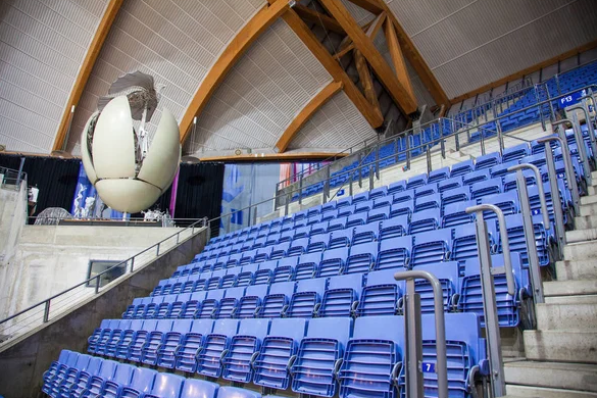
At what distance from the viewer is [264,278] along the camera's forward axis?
591 centimetres

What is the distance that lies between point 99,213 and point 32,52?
6.85 metres

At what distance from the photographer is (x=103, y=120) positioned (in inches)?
401

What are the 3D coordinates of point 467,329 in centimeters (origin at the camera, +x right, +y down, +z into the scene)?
(106, 81, 263)

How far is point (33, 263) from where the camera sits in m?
10.7

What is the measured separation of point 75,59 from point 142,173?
970cm

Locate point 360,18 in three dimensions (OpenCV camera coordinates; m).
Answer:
(2.75, -7.96, 18.49)

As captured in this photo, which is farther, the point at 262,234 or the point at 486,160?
the point at 262,234

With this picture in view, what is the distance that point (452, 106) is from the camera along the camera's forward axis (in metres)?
20.1

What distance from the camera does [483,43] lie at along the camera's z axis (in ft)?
57.8

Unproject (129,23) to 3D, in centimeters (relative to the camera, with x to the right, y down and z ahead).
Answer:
(-679, -701, 1672)

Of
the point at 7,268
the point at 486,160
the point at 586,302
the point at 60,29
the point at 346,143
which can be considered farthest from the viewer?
the point at 346,143

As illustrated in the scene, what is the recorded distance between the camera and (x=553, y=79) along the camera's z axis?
37.5ft

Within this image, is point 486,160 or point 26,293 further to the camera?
point 26,293

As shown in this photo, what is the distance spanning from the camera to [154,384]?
140 inches

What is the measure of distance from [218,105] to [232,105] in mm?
603

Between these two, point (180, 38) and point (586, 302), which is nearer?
point (586, 302)

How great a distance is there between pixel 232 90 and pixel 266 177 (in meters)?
4.25

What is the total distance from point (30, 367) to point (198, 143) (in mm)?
14168

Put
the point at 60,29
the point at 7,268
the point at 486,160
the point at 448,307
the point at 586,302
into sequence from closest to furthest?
the point at 586,302 < the point at 448,307 < the point at 486,160 < the point at 7,268 < the point at 60,29

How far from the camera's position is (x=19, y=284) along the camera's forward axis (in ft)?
34.5

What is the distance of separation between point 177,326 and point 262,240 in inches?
136

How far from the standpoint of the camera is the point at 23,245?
10.8 metres
